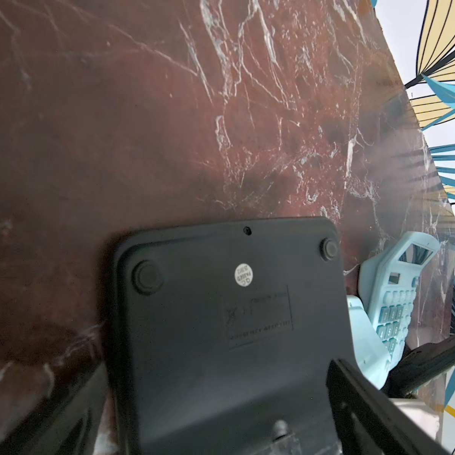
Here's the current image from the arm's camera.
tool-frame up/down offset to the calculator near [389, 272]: Down 5.4 cm
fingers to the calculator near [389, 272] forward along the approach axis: 13.0 cm
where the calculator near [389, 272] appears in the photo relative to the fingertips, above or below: Above
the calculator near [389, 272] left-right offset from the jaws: Right 16.1 cm
